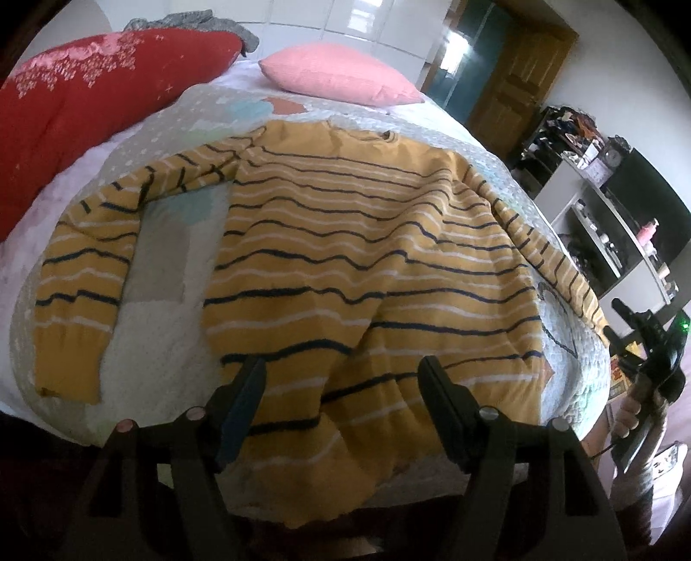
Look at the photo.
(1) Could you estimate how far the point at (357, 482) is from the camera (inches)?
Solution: The point at (357, 482) sits about 4.7in away.
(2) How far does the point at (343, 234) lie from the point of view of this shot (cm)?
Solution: About 23.6cm.
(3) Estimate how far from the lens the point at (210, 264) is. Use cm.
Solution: The depth is 19.0cm.
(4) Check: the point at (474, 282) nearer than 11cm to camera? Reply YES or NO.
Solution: NO.
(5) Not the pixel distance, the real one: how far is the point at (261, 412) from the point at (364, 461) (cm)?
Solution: That's roughly 6.6cm.
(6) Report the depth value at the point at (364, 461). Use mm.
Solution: Somewhere near 130mm.
